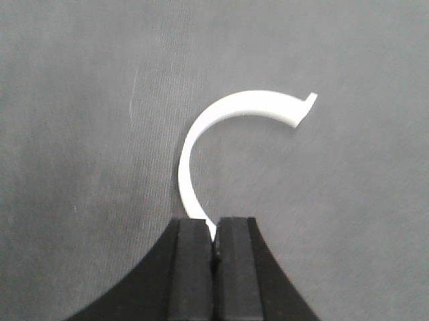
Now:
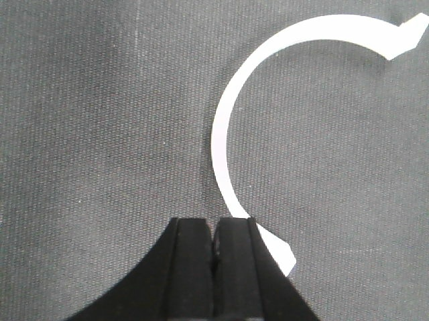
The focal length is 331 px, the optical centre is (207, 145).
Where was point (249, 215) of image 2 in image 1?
hidden
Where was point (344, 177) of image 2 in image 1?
[276, 199]
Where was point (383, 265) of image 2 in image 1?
[313, 270]
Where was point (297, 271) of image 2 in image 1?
hidden
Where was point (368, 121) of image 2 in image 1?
[288, 162]
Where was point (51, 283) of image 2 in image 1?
[41, 277]
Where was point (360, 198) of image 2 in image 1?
[289, 216]
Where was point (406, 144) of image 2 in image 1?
[316, 179]
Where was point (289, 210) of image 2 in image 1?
hidden
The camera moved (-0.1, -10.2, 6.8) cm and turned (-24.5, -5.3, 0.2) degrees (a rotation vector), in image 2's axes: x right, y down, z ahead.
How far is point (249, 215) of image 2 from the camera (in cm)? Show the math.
Same point in image 1: hidden, so can't triangulate
Estimated depth ≈ 21.4 cm
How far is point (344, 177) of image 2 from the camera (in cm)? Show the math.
Same point in image 1: (276, 199)
Lens distortion: small
Without the rotation = (276, 199) rotated by (24.5, 5.3, -0.2) degrees = (311, 54)
Shift in y = 54 − 177 = -123 px
Pixels from centre = 54 − 145 = -91 px
Depth = (focal length × move down − pixels from centre × move ahead) / shift = (331 × (-10.2) − (-91) × 6.8) / (-123) = (-3376.2 − (-618.8)) / (-123) = -2757.4 / (-123) = 22.4 cm
